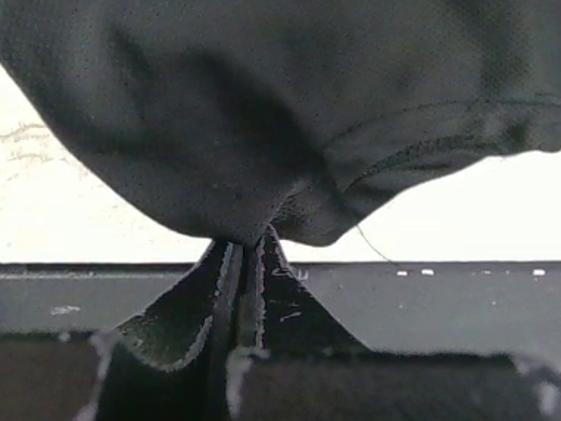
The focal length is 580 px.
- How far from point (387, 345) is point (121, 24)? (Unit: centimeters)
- ~18 cm.
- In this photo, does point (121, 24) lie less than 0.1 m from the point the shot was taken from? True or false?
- False.
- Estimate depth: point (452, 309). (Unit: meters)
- ~0.25 m.
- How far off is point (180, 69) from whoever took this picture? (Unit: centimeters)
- ~15 cm.
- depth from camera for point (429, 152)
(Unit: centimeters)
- ~18 cm.
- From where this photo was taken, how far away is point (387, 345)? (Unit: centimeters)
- ~25 cm.
